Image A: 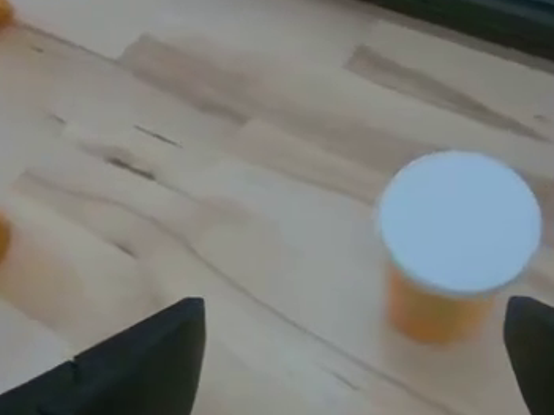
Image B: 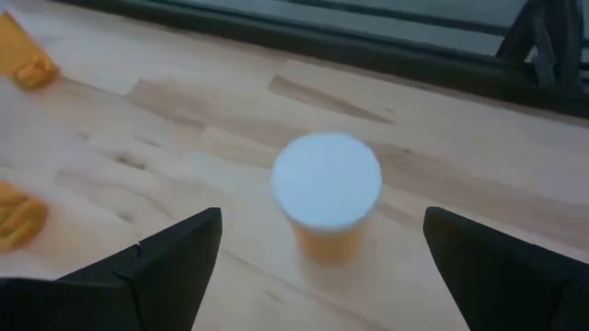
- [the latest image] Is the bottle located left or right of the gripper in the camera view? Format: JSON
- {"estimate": "left"}
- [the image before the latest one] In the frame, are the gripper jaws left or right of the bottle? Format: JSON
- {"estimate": "left"}
